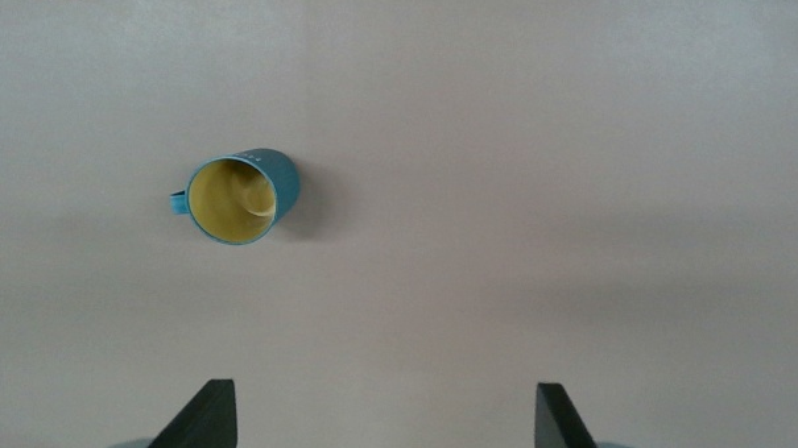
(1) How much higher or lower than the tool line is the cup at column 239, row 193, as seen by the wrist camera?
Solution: 3.1 cm up
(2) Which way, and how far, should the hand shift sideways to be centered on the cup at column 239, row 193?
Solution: 18.5 cm to the left
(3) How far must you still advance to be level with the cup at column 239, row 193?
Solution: About 39.1 cm
